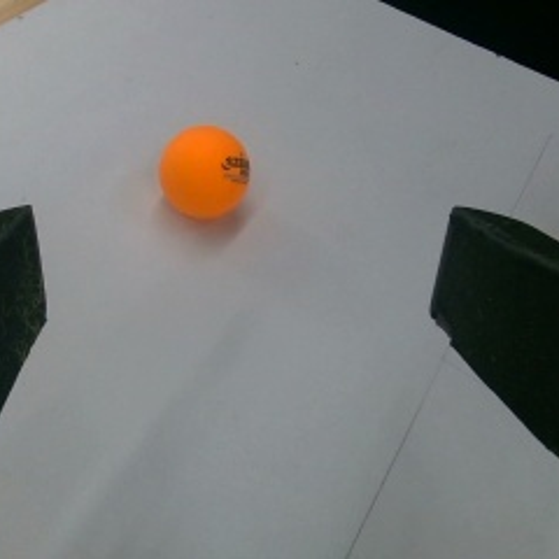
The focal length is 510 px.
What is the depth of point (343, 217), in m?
0.245
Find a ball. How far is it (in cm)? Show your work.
Position in the image: (206, 173)
Opposite edges: (204, 126), (204, 222)
Apparent size = 222 - 126 = 96 px
Actual size: about 4.0 cm
Distance from the camera = focal length * actual size / apparent size = 510 * 4.0 / 96 = 21.2 cm
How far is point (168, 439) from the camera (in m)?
0.177
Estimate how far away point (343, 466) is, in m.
0.179
